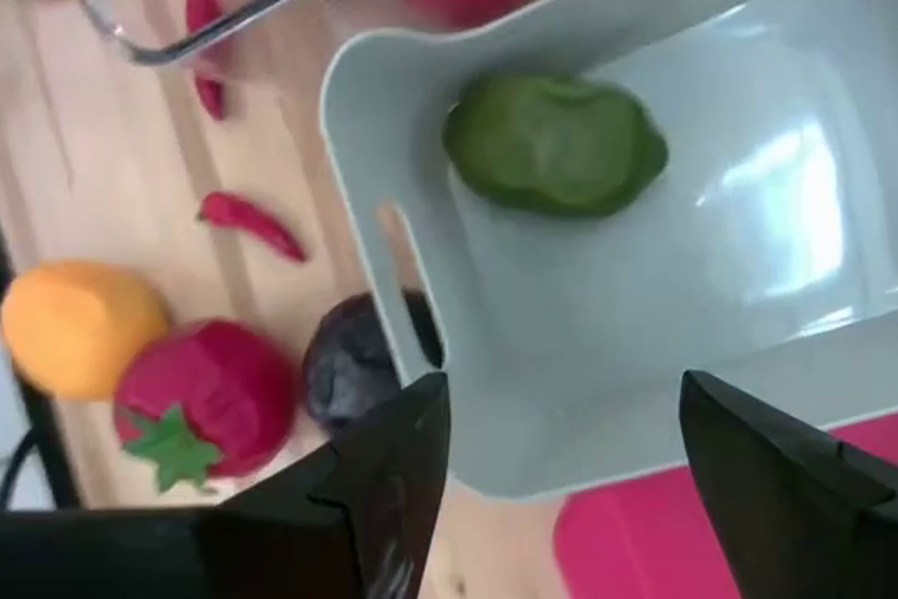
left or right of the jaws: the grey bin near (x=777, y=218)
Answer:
It's right for the grey bin near (x=777, y=218).
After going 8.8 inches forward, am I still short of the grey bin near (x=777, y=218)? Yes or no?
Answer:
No.
